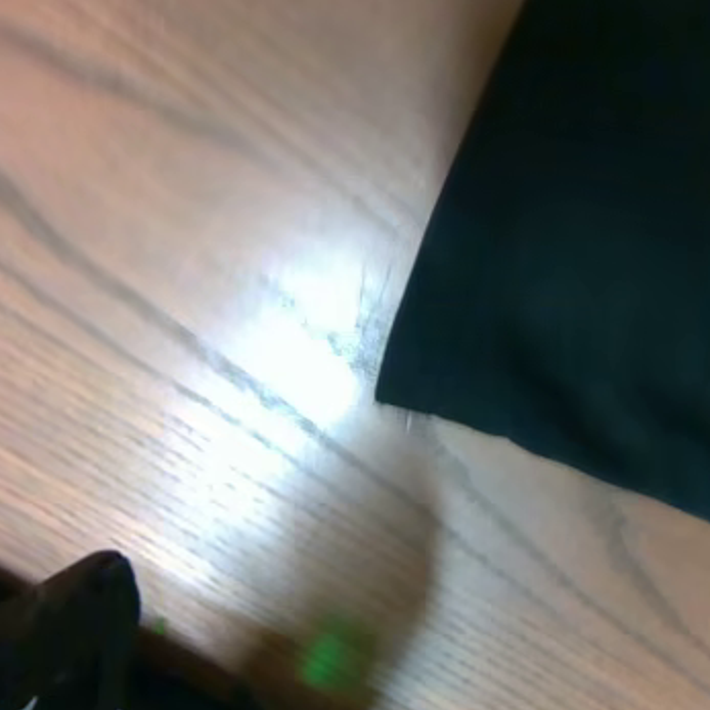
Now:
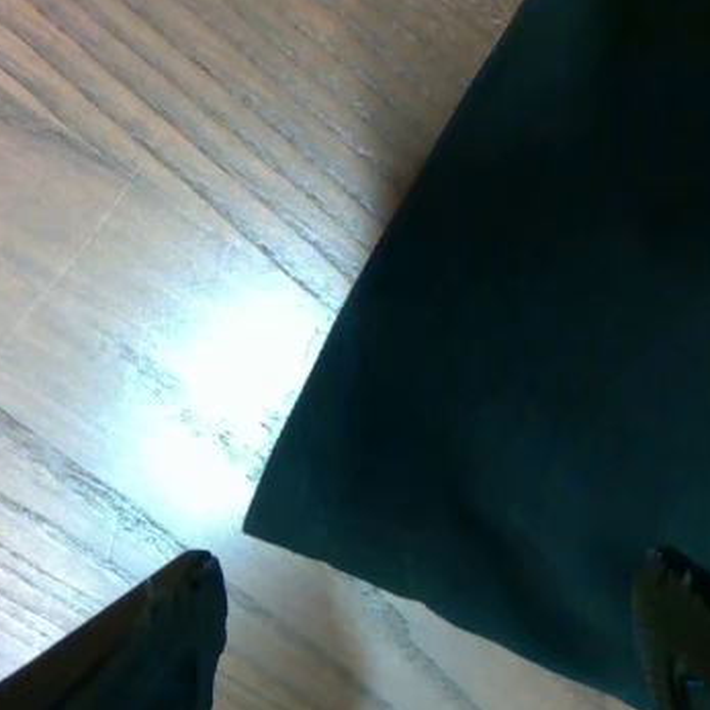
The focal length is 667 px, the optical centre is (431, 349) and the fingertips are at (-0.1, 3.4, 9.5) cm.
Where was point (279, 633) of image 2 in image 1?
[376, 483]
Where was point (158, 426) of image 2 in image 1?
[286, 330]
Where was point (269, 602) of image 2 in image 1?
[369, 460]
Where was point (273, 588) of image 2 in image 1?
[372, 450]
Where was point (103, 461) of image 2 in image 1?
[248, 358]
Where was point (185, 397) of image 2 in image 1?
[302, 309]
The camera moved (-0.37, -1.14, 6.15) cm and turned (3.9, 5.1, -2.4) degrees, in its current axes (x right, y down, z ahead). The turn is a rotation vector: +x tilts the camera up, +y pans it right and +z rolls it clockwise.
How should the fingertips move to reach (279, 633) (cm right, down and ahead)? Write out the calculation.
In image 1: (376, 483)
Lens distortion: small
Without the rotation = (376, 483) rotated by (-3.9, -5.1, 2.4) degrees = (307, 529)
Shift in y = 529 - 633 = -104 px
Pixels from centre = 529 - 349 = 180 px
Depth = (focal length * move down - pixels from centre * move ahead) / shift = (667 * (-1.14) - 180 * 6.15) / (-104) = (-760.38 - 1107) / (-104) = -1867.38 / (-104) = 18.0 cm
Right of the camera = (x - centre x) * depth / focal length = (279 - 431) * 18.0 / 667 = -4.1 cm
Down from the camera = (y - centre y) * depth / focal length = (633 - 349) * 18.0 / 667 = 7.7 cm
Offset = (right, down, depth) - fingertips = (-4.1, 7.7, 18.0) - (-0.1, 3.4, 9.5) = (-4.0, 4.3, 8.5) cm
Between the fingers? no
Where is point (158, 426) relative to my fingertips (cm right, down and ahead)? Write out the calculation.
In image 1: (286, 330)
Lens distortion: small
Without the rotation = (286, 330) rotated by (-3.9, -5.1, 2.4) degrees = (222, 368)
Shift in x = 222 - 158 = 64 px
Pixels from centre = 222 - 431 = -209 px
Depth = (focal length * move right - pixels from centre * move ahead) / shift = (667 * (-0.37) - (-209) * 6.15) / 64 = (-246.79 - (-1285.35)) / 64 = 1038.56 / 64 = 16.2 cm
Right of the camera = (x - centre x) * depth / focal length = (158 - 431) * 16.2 / 667 = -6.6 cm
Down from the camera = (y - centre y) * depth / focal length = (426 - 349) * 16.2 / 667 = 1.9 cm
Offset = (right, down, depth) - fingertips = (-6.6, 1.9, 16.2) - (-0.1, 3.4, 9.5) = (-6.5, -1.5, 6.7) cm
Between the fingers? no
